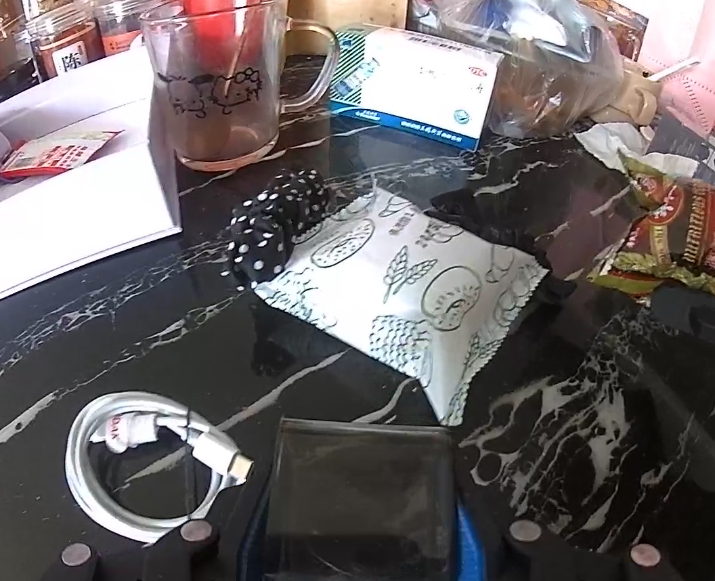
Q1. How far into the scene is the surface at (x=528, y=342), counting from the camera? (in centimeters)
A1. 18.5 centimeters

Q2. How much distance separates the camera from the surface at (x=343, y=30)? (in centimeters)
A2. 26.2 centimeters

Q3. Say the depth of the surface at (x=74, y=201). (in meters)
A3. 0.172 meters

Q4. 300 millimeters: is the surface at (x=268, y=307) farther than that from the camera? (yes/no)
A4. No

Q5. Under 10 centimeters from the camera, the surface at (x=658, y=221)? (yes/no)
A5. No

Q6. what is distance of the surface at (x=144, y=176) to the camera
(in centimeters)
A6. 18.3 centimeters

